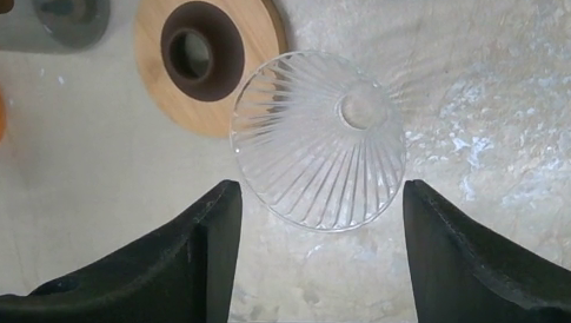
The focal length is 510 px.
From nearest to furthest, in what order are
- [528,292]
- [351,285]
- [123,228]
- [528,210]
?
[528,292] → [528,210] → [351,285] → [123,228]

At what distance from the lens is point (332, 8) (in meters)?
0.31

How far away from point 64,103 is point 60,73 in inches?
1.00

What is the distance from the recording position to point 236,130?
368 mm

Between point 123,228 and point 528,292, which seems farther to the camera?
point 123,228

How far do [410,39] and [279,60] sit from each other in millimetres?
85

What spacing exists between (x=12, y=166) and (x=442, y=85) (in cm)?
41.4

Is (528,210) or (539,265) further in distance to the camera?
(528,210)

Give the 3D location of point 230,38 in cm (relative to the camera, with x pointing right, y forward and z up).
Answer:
(-3.6, 33.6, 8.1)

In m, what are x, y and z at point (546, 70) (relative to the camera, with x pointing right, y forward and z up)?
(0.144, 0.268, 0.050)

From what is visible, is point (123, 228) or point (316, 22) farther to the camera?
point (123, 228)

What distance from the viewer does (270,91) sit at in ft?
1.13

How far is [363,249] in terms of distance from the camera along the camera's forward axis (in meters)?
0.36

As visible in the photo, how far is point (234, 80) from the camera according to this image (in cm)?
34.7

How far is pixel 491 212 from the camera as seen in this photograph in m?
0.31

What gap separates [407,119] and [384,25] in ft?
0.20

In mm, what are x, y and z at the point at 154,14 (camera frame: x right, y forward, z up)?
(-91, 360, 103)

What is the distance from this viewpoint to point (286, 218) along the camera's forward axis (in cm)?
37.8

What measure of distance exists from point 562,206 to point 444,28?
125 mm

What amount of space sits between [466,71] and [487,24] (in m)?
0.03

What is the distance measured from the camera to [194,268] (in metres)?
0.10

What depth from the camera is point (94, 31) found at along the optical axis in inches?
15.53

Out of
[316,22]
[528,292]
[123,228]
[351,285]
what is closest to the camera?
[528,292]
